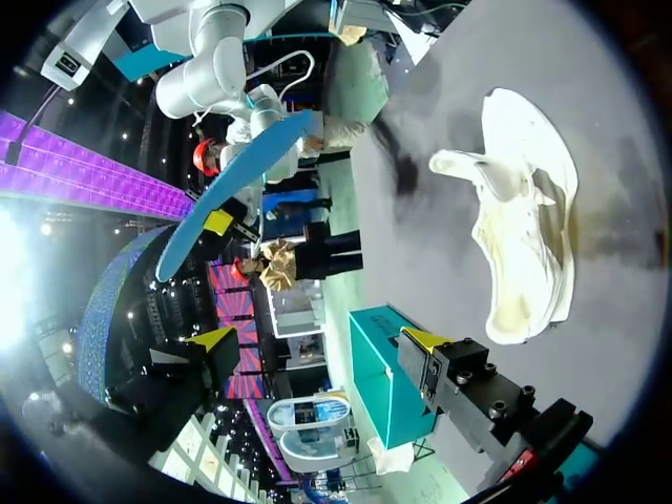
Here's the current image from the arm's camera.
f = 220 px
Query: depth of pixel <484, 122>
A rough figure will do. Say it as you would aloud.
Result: eighteen centimetres
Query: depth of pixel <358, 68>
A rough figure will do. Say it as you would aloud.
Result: two hundred twenty-three centimetres
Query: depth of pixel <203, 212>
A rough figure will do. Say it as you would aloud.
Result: nineteen centimetres
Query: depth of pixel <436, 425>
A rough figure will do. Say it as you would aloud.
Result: forty centimetres
